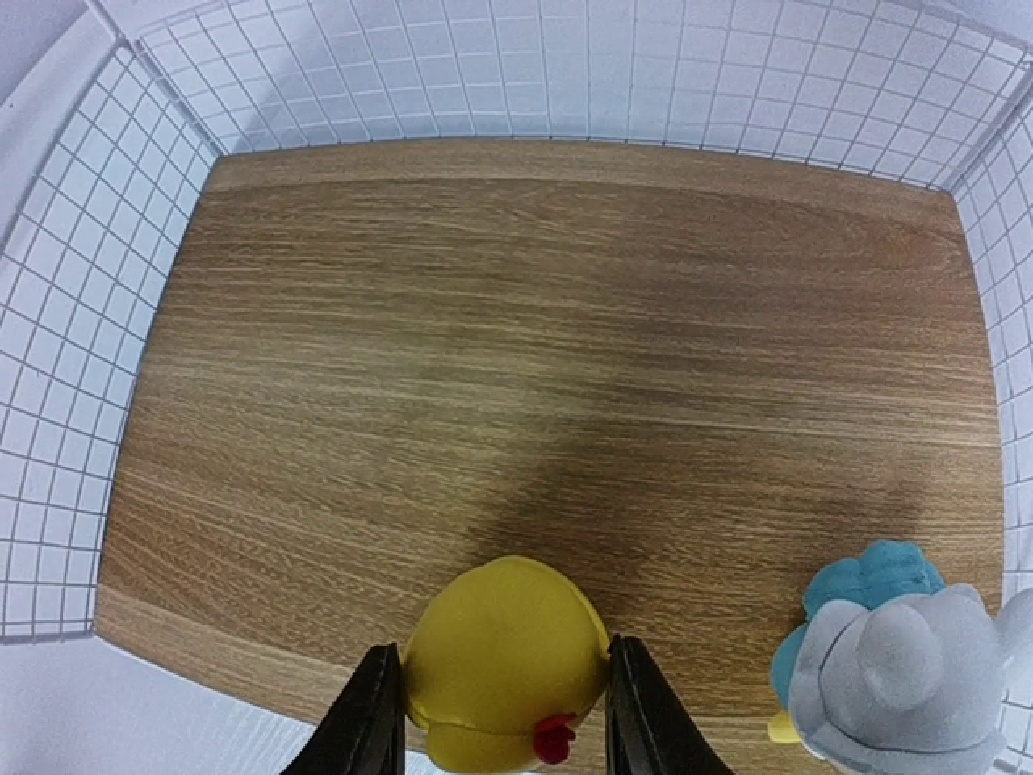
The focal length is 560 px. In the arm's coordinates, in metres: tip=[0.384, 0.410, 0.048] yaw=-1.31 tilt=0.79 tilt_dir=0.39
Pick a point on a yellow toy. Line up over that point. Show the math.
Yellow toy: at (504, 662)
Going straight down, the gripper lands at: (501, 671)
Error right in the picture ~ 0.002 m
Error up in the picture ~ 0.005 m
Picture right, in the arm's axes = (cos(yaw), sin(yaw)) = (cos(-1.31), sin(-1.31)) = (0.258, -0.966)
Picture up, in the arm's axes = (-sin(yaw), cos(yaw)) = (0.966, 0.258)
Move = error right * picture right + error up * picture up = 0.002 * (0.258, -0.966) + 0.005 * (0.966, 0.258) = (0.005, -0.001) m
Target = tip + move = (0.384, 0.410) + (0.005, -0.001) = (0.389, 0.409) m
Distance to move = sqrt(0.005**2 + (-0.001)**2) = 0.005 m
Lined up already (within 0.02 m)? 0.005 < 0.02, so yes
